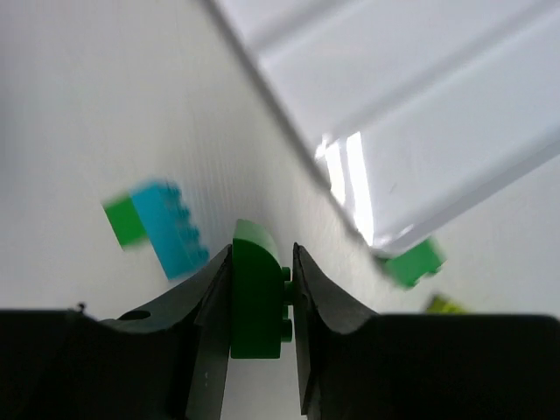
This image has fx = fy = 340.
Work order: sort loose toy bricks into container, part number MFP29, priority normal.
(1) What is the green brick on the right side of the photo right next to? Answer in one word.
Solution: Tray
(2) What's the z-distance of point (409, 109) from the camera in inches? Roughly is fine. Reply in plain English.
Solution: Approximately 10 inches.
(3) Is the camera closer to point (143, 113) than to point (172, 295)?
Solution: no
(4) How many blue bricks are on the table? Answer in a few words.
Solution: One blue brick.
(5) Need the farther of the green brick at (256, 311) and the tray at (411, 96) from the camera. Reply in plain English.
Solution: I think the tray.
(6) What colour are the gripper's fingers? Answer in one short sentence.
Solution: The gripper's fingers are black.
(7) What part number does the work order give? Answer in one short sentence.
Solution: The part number is MFP29.
